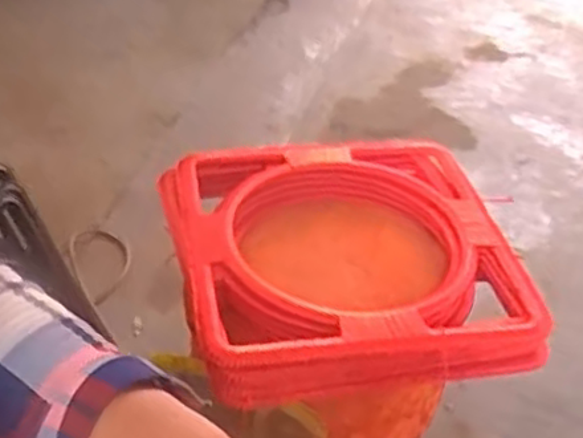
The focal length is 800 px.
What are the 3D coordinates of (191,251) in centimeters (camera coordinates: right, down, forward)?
(-10.1, 3.3, 80.4)

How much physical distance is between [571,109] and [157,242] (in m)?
0.944

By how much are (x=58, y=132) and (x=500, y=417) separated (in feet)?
3.252

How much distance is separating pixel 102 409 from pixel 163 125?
4.053 ft

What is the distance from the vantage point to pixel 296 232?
2.903 ft

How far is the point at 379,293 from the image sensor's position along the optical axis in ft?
2.664

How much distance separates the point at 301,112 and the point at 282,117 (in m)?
0.040

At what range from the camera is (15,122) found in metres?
1.602

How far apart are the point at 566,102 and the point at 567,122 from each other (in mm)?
128

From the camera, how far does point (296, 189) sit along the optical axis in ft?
3.041

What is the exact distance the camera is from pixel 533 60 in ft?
6.011

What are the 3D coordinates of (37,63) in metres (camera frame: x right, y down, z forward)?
(-0.547, -0.335, 1.702)

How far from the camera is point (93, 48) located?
1674 mm

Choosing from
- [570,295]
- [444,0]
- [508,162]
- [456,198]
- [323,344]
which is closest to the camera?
[323,344]

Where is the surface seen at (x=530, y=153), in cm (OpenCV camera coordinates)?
(45.8, -12.6, 153.3)

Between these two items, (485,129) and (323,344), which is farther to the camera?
(485,129)

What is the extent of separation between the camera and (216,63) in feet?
5.530

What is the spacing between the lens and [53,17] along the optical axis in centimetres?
182.4

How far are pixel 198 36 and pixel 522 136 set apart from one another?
2.340 ft

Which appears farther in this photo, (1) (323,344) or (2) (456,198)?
(2) (456,198)

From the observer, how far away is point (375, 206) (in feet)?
3.018

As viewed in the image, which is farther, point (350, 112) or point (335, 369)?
point (350, 112)

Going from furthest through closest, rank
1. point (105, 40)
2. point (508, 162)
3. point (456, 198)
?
point (105, 40), point (508, 162), point (456, 198)
